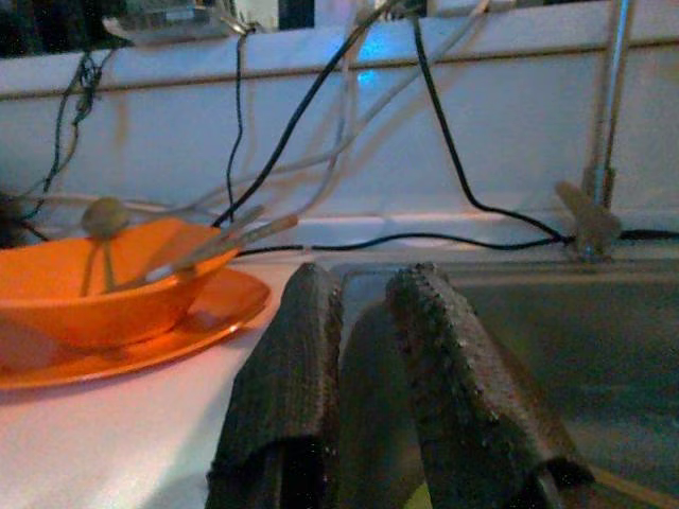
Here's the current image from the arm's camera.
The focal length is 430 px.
Prompt: how far is it point (x=189, y=59) to point (x=673, y=141)
(in m) Digits only.
Response: 0.515

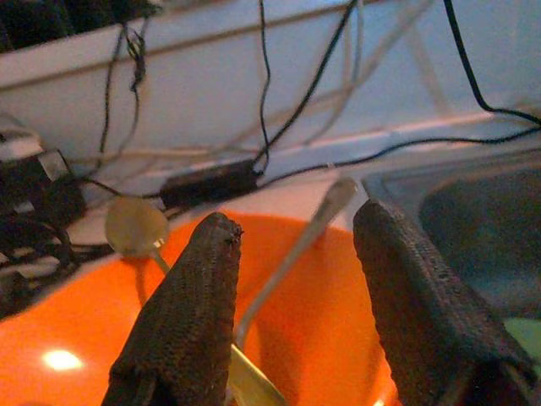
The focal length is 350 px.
Prompt: how far is it point (x=88, y=81) to point (x=313, y=222)
(in m) Digits only.
Response: 0.421

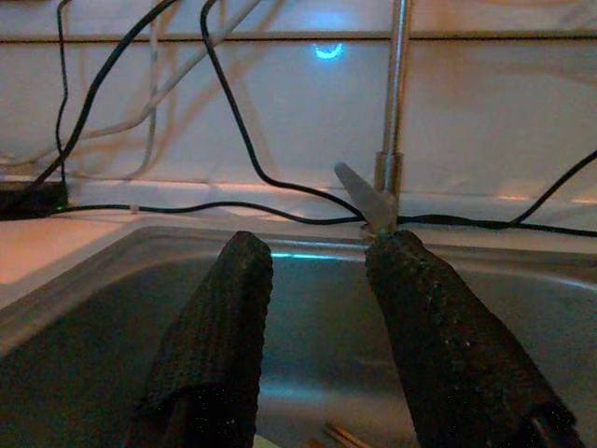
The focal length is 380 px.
Prompt: how far is it point (x=118, y=188) to point (x=446, y=273)
(in m) Digits only.
Response: 0.483

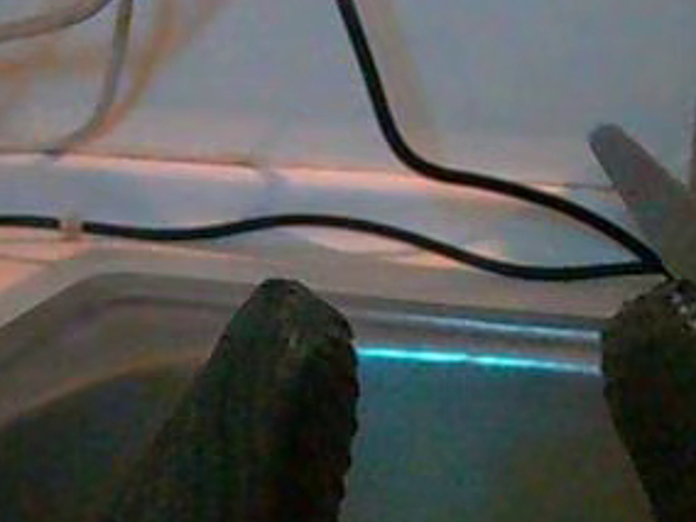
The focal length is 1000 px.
Prompt: how far is it point (x=496, y=160) to point (x=525, y=317)
(in m) Digits only.
Response: 0.086

